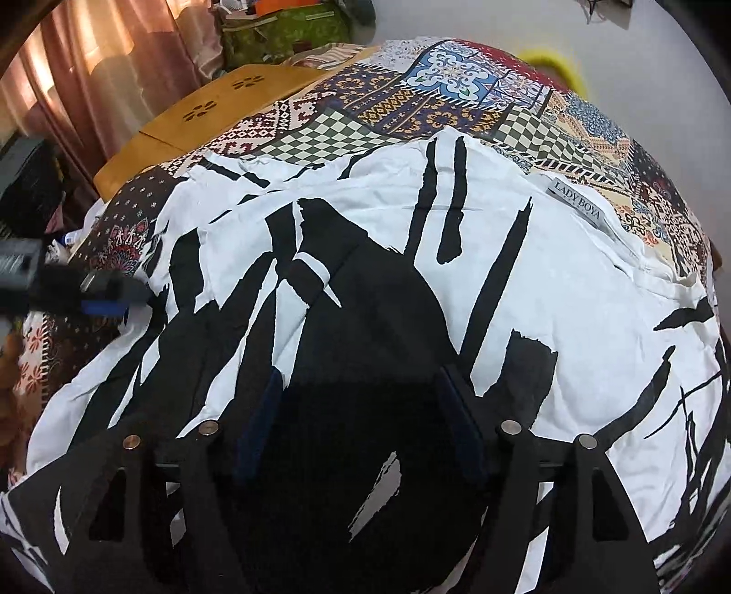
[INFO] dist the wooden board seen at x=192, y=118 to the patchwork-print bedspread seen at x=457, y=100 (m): 0.50
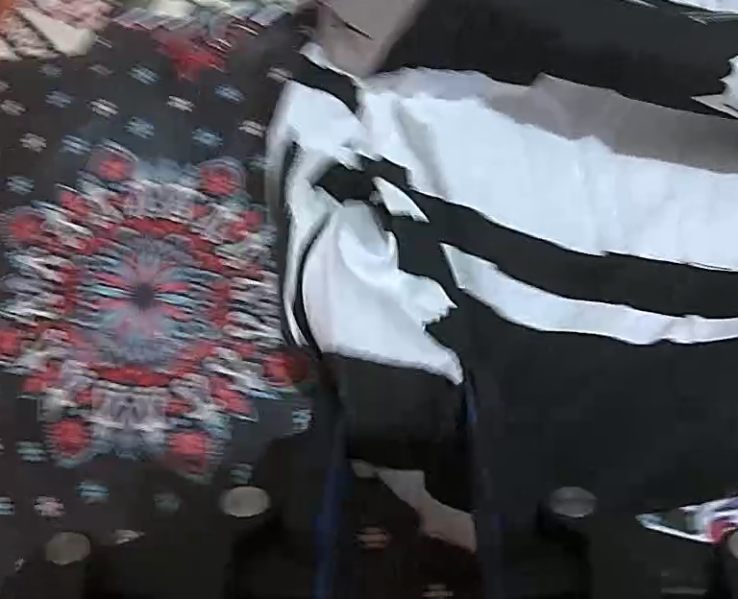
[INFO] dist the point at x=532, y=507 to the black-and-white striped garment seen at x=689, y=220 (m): 0.10
